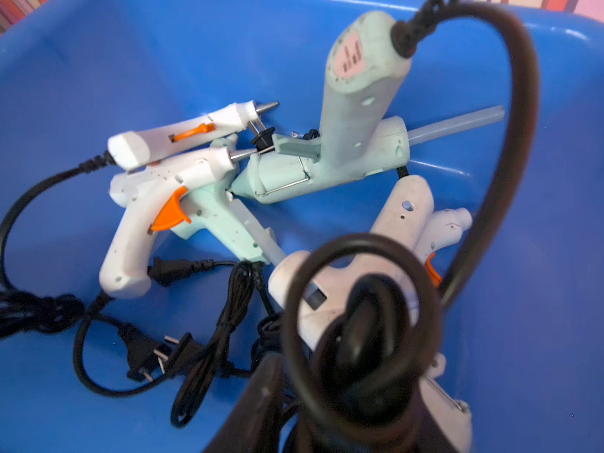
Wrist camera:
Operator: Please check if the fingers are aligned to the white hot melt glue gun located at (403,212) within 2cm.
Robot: No.
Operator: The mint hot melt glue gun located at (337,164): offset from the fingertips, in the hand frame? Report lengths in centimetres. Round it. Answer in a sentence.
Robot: The TCP reaches the mint hot melt glue gun located at (337,164) after a tool-frame translation of 0cm right, 4cm up and 14cm forward.
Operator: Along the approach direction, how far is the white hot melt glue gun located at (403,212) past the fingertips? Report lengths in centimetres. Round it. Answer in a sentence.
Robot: Depth-wise, along the approach, the white hot melt glue gun located at (403,212) lies in front of the fingers by 12cm.
